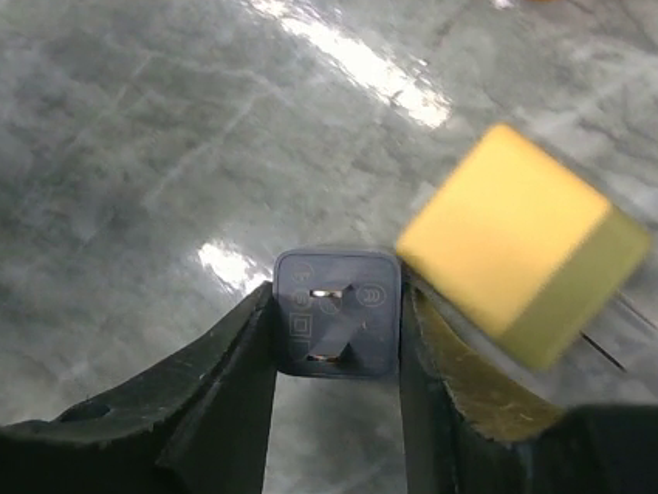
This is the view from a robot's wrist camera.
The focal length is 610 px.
<question>Where along the depth axis is the spot at (178, 198), counting from the camera?
[A] 7 cm
[B] 4 cm
[C] 18 cm
[D] 11 cm</question>
<answer>C</answer>
<question>From this vantage point, how far off is the spot at (96, 11)?
[A] 18 cm
[B] 8 cm</question>
<answer>A</answer>
<question>Distance of the spot at (82, 68) from camera < 10 cm?
[A] Yes
[B] No</question>
<answer>B</answer>
<question>Looking at this photo, what's the depth of the spot at (85, 135)?
[A] 35 cm
[B] 18 cm
[C] 9 cm</question>
<answer>B</answer>
<question>dist the spot at (85, 135) to the spot at (110, 146)? A rough figure will do.</question>
<answer>1 cm.</answer>
<question>When you look at this picture and think about how far things are from the camera, which would you say is nearer, the spot at (358, 298) or the spot at (110, 146)?
[A] the spot at (358, 298)
[B] the spot at (110, 146)</question>
<answer>A</answer>
